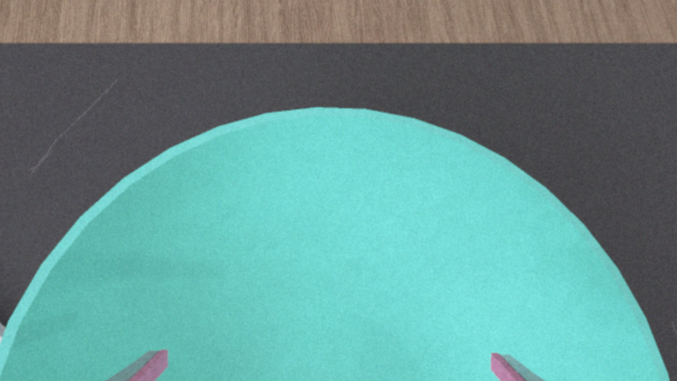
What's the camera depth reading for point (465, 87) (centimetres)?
26.5

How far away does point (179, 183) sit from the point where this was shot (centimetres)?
18.2

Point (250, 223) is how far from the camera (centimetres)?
20.4

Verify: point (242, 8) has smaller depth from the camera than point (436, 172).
no

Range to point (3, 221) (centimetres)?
21.8

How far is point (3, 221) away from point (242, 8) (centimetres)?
120.6

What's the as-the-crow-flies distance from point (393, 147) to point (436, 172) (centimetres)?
1.7

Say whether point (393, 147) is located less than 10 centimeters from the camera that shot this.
no

